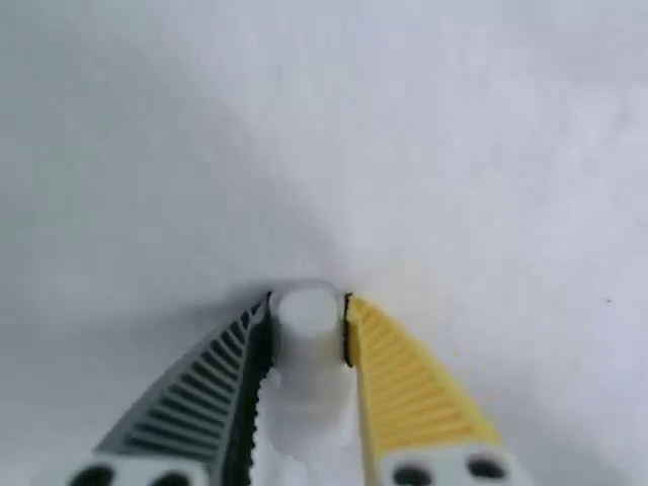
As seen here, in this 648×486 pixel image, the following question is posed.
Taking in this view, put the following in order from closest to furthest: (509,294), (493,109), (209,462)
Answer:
1. (209,462)
2. (493,109)
3. (509,294)

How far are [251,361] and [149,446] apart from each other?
29 mm

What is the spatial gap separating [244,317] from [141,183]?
0.040 m

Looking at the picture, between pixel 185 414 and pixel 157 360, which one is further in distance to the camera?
pixel 157 360

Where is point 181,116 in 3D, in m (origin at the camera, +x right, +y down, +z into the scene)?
(-0.032, -0.028, 0.100)

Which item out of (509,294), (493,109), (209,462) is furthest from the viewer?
(509,294)

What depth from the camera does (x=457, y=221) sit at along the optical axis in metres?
0.114

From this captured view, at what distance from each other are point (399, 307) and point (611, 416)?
0.095m

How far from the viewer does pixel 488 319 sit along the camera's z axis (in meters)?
0.131

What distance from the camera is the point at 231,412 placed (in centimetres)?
8.6

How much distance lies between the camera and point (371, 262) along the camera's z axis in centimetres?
12.1

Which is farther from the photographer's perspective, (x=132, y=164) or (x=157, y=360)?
(x=157, y=360)

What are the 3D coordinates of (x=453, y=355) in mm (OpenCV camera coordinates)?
(38, 33, 137)

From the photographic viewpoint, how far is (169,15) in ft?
0.296

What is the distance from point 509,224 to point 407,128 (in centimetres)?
3.8

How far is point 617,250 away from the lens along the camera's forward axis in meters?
0.122

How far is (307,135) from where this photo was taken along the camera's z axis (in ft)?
0.342

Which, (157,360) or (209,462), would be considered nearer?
(209,462)

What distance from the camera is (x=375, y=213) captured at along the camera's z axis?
0.373ft

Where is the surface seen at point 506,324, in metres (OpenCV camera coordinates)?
(0.052, 0.023, 0.133)

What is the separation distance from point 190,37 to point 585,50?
0.081 m

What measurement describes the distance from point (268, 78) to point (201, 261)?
5.0 cm

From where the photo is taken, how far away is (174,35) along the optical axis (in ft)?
0.302
